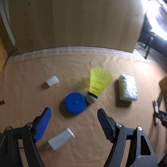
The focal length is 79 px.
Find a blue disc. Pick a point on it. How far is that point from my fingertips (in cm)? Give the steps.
Where the fingertips would meet: at (73, 107), depth ≈ 13.1 cm
Blue disc: at (75, 104), depth ≈ 17.6 cm
Forward = object depth - fingertip depth = 17.6 - 13.1 = 4.5 cm
Right of the fingertips ≈ 0.3 cm
Down from the fingertips ≈ 0.5 cm
Distance = √(forward² + right² + down²) = √(4.5² + 0.3² + 0.5²) = 4.5 cm
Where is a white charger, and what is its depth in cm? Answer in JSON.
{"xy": [61, 139], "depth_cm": 12.2}
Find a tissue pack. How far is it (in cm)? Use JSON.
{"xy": [127, 88], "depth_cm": 17.9}
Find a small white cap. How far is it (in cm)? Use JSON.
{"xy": [52, 80], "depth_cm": 20.3}
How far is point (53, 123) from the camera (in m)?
0.166
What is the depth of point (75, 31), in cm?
24.1
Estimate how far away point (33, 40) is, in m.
0.243
